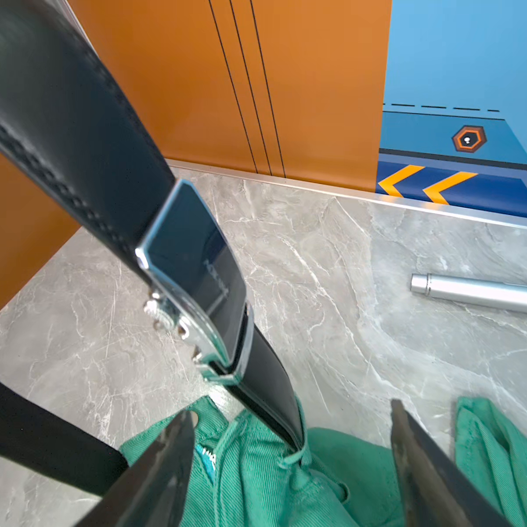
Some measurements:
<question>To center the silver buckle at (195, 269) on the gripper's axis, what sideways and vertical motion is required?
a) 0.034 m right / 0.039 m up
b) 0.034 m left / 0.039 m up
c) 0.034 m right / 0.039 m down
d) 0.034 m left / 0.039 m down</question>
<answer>b) 0.034 m left / 0.039 m up</answer>
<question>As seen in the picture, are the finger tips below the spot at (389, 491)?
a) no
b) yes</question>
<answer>a) no</answer>
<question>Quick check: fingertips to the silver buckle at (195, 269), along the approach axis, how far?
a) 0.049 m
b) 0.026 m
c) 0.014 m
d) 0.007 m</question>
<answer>b) 0.026 m</answer>
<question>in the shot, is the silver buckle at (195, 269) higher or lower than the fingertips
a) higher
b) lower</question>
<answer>a) higher</answer>
